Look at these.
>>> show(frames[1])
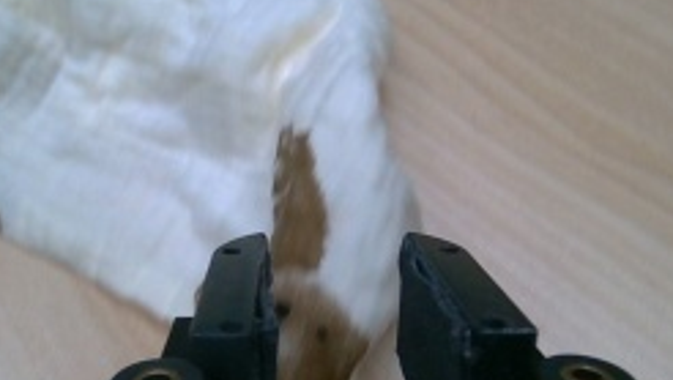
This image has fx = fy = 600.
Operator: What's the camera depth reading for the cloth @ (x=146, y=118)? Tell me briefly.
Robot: Close to 19.8 centimetres.
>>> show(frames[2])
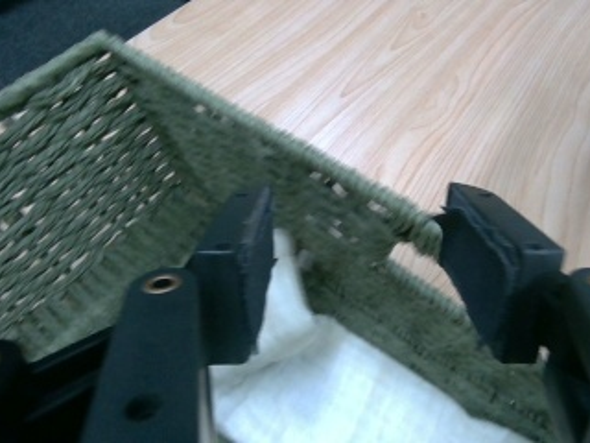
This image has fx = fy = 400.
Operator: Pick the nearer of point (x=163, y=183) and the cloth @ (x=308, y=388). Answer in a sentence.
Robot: The cloth @ (x=308, y=388) is closer to the camera.
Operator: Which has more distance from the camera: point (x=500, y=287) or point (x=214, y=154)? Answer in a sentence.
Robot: Point (x=214, y=154) is the more distant one.
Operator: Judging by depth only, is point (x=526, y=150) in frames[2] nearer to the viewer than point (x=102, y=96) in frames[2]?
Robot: no
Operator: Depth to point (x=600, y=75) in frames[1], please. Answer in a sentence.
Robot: The camera is 22.4 centimetres from point (x=600, y=75) in frames[1].
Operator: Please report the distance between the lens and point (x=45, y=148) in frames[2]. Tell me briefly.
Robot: 18.4 centimetres from the camera.
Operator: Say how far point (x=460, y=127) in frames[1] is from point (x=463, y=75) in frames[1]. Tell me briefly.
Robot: Best guess: 2.5 centimetres.
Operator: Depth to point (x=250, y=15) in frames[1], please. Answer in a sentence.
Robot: I'd say 19.4 centimetres.
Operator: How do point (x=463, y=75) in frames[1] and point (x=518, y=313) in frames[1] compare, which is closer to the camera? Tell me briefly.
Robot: Point (x=518, y=313) in frames[1], it seems.
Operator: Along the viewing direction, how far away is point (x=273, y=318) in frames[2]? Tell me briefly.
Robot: Roughly 18.0 centimetres from the viewpoint.
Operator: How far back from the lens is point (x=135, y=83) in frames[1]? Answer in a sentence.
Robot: I'd say 20.1 centimetres.
